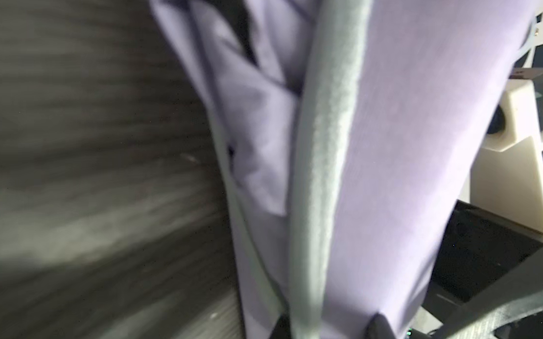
**Question:** How far are the lilac case at [430, 95] and the surface at [129, 205] from each other? (in millimetres) A rough figure will do.
**Answer:** Best guess: 58 mm.

**Question:** What is the Euclidean distance between the surface at [537, 203] and the surface at [541, 133]? (in millimetres) A rough figure will do.
**Answer:** Roughly 33 mm.

**Question:** Which has the larger distance to the camera, the lilac case at [430, 95] or the surface at [426, 239]?
**Answer:** Looks like the surface at [426, 239].

**Question:** whether the surface at [541, 133] is farther from the viewer than the surface at [129, 205]
**Answer:** yes

**Question:** Which one is less deep in the scene, the surface at [114, 268] or the surface at [537, 203]?
**Answer:** Pretty sure it's the surface at [114, 268].

**Question:** Looking at this photo, what's the depth of the surface at [163, 256]? (in millimetres) A rough figure will do.
**Answer:** Estimated at 80 mm.

**Question:** How much distance lies between the surface at [114, 268] and the surface at [163, 256], point to point? (in millimetres) A rough figure will do.
**Answer:** approx 11 mm

**Question:** how far apart the surface at [426, 239] and the surface at [131, 303]
(in millimetres) A rough figure will do.
**Answer:** Around 66 mm, point to point.

